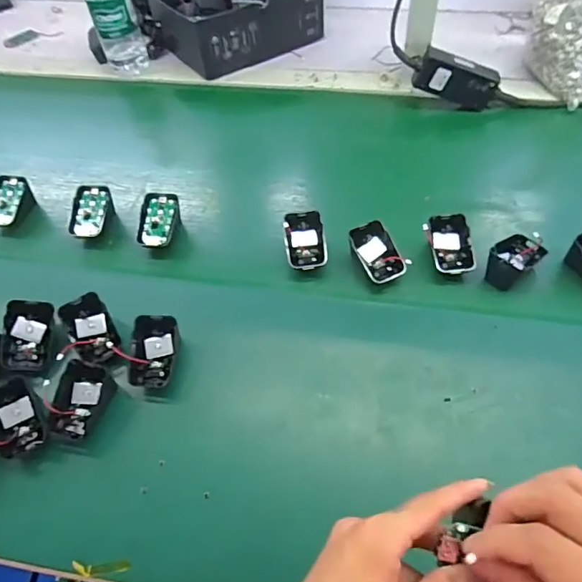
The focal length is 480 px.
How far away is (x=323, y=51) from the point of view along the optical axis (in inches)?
33.35

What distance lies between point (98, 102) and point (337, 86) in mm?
455

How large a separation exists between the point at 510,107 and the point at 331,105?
0.932 feet

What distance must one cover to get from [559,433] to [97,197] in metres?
0.571

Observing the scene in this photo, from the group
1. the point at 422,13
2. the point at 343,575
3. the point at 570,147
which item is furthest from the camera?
the point at 570,147

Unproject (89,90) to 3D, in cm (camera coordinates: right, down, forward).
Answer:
(-37.3, -37.1, 90.8)

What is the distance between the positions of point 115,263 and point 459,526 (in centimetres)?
48.5

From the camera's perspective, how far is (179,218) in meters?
0.616

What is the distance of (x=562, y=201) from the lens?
0.794 metres

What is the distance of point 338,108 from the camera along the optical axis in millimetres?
827

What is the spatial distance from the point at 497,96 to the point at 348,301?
42.0cm

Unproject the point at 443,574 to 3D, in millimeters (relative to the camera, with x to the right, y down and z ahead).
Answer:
(83, 155, 257)

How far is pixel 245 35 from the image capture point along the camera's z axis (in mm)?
790

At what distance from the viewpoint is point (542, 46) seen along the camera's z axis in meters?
0.708

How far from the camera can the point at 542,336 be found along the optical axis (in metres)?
0.491

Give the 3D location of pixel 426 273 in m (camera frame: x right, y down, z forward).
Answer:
(0.160, -0.020, 0.567)

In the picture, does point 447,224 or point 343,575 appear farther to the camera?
point 447,224

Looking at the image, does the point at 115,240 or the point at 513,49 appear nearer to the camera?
the point at 115,240

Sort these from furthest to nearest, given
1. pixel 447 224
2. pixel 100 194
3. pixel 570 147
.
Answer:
pixel 570 147 > pixel 100 194 > pixel 447 224

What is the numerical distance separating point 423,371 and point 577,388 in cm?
14.5

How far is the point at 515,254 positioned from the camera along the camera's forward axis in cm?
54.1

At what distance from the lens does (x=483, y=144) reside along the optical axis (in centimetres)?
77.6

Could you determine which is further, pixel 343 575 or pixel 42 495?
pixel 42 495
